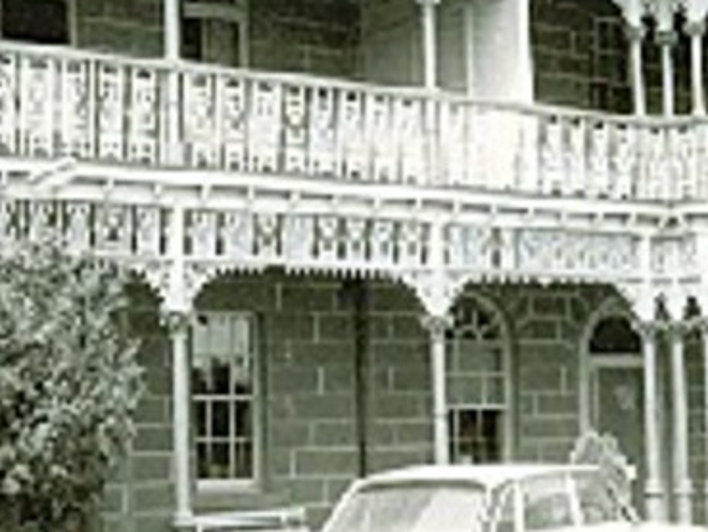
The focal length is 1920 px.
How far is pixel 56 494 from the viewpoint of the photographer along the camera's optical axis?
16.3 meters

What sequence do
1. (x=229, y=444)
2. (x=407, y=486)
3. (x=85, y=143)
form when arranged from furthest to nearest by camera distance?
1. (x=229, y=444)
2. (x=85, y=143)
3. (x=407, y=486)

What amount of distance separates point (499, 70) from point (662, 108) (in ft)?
13.4

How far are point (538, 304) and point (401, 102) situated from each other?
17.2 feet

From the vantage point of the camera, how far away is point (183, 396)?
1847 centimetres

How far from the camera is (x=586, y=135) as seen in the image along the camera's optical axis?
74.0 feet

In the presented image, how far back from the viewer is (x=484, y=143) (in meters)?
21.5

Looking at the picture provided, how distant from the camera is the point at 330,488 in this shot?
22635 mm

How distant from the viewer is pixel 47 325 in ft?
52.9

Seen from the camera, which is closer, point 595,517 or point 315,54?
point 595,517

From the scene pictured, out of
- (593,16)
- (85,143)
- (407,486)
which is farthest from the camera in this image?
(593,16)

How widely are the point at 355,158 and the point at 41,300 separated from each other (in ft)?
16.2

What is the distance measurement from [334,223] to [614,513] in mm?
5464

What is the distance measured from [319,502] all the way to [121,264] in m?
5.38

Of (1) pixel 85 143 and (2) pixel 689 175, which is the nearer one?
(1) pixel 85 143

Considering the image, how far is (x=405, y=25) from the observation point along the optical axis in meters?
23.1

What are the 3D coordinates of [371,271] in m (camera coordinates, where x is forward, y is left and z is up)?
(20.14, -0.18, -0.06)

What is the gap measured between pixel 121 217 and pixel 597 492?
556cm

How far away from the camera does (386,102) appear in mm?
20730

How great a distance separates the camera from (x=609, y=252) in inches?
886

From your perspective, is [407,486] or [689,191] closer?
[407,486]

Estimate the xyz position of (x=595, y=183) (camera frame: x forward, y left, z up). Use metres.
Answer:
(22.45, -2.83, 0.97)

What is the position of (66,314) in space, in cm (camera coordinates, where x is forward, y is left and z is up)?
(1636, 244, -41)
